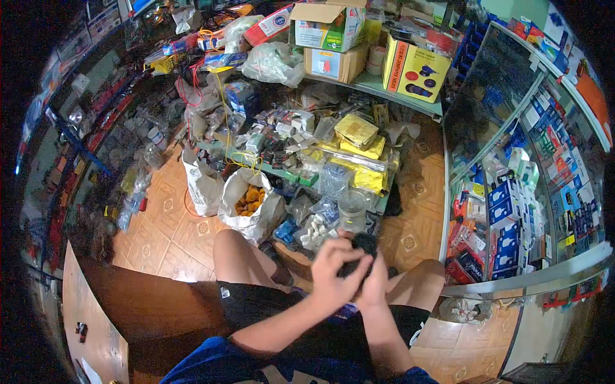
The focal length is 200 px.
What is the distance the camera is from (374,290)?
295mm

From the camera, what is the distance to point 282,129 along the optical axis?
108.0cm

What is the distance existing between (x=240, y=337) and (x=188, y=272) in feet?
2.972

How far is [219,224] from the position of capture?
107.0cm

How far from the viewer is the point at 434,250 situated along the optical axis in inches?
41.03

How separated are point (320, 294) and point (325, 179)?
2.182 feet

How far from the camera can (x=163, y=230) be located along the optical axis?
40.21 inches

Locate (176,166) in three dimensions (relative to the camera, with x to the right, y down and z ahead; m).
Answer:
(-1.123, -0.241, 1.251)

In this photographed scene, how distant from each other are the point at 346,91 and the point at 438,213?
96.4cm

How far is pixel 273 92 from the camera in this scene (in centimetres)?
108.9

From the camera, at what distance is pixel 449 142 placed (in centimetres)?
123.8

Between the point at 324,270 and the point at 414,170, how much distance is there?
121.2cm

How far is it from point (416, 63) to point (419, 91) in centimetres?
9.7

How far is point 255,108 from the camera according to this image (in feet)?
3.597

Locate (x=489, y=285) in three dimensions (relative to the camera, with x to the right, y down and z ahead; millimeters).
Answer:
(699, 361, 512)

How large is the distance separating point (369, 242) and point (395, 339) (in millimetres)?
206

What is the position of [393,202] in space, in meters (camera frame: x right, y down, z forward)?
(0.456, 0.032, 1.137)

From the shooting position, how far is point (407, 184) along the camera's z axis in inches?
47.30
